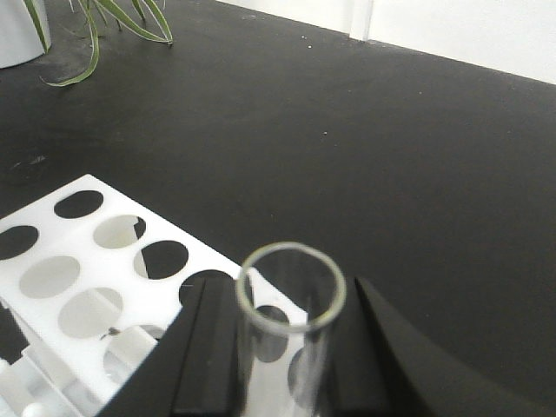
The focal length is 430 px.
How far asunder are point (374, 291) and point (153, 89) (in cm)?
48.4

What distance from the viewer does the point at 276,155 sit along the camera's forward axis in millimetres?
425

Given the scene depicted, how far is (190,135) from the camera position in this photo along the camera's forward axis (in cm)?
45.0

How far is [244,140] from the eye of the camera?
444 mm

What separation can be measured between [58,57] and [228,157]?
1.119 ft

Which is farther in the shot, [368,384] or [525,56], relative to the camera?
[525,56]

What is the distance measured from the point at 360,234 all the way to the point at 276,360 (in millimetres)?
264

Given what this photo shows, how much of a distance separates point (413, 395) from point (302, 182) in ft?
1.07

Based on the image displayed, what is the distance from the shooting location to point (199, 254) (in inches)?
7.67

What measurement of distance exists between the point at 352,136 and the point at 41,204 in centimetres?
31.3

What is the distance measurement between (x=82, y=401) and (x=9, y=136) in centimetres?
32.1

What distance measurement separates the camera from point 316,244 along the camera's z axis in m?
0.33

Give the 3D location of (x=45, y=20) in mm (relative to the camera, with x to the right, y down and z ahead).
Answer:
(-327, -243, 608)

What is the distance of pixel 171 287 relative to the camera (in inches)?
7.06

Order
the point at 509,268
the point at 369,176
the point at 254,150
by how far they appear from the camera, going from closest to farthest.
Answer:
the point at 509,268
the point at 369,176
the point at 254,150

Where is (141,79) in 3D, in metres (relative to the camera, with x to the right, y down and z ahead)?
(-0.174, -0.145, 0.549)

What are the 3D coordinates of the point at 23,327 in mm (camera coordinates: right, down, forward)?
(-109, 57, 184)

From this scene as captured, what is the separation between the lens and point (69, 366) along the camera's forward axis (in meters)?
0.15

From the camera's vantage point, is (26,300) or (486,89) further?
(486,89)

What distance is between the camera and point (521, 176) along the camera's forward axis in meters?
0.40

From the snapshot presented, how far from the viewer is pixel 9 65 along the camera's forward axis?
0.56 meters

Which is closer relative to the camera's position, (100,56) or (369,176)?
(369,176)

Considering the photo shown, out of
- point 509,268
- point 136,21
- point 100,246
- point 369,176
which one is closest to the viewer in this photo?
point 100,246
